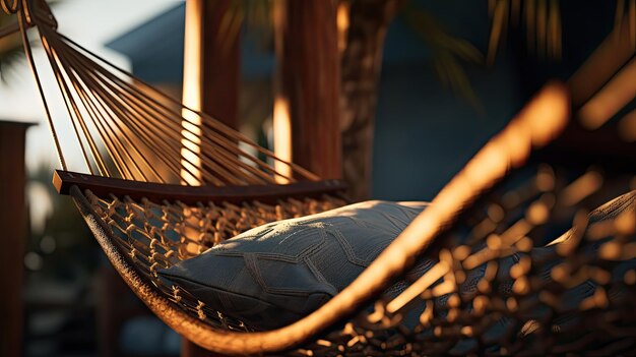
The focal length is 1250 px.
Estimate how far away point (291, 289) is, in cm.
213.6
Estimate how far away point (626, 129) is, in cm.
171.3
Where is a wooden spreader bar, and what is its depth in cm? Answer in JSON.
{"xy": [193, 190], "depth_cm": 279.5}
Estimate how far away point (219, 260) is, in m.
2.238
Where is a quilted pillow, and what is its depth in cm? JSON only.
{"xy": [292, 261], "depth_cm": 218.8}
